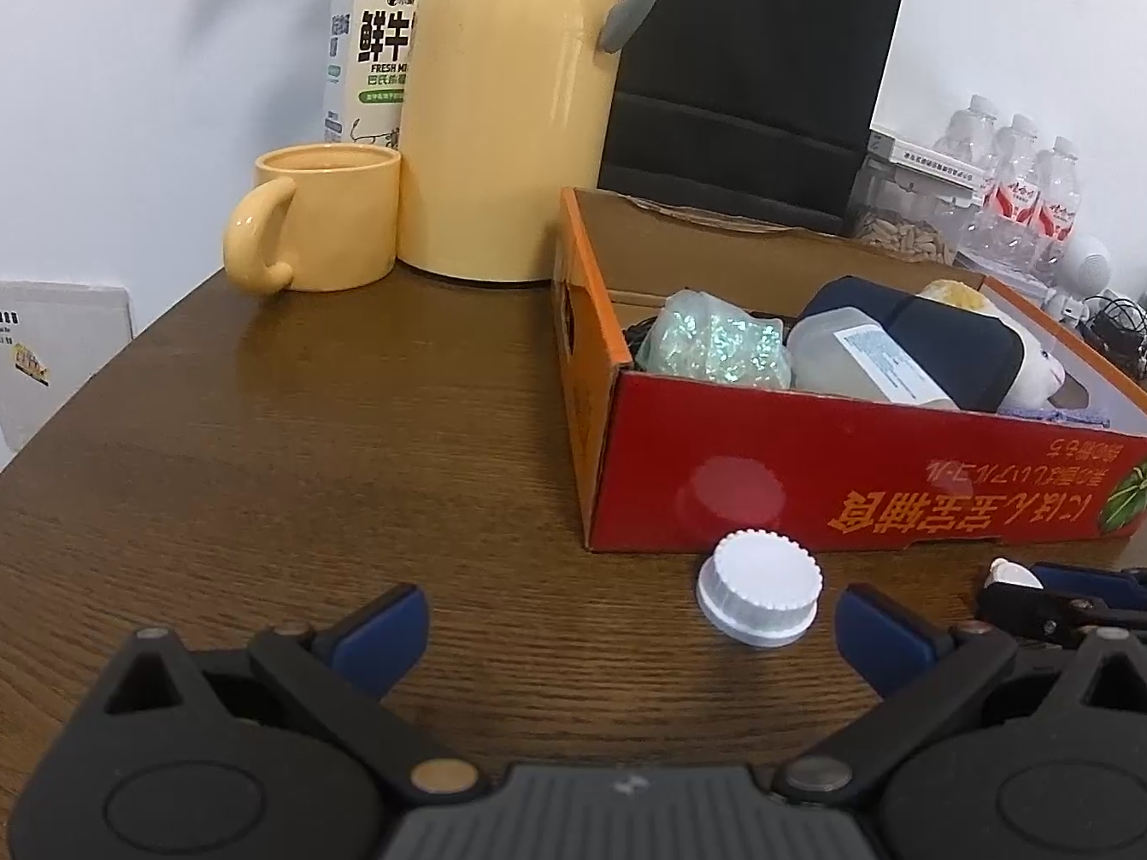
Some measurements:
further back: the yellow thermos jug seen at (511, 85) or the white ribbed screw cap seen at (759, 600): yellow thermos jug
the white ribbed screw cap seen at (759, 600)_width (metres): 0.04
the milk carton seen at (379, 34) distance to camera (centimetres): 37
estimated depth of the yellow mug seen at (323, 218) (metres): 0.32
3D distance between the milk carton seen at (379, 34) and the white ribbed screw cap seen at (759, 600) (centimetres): 45
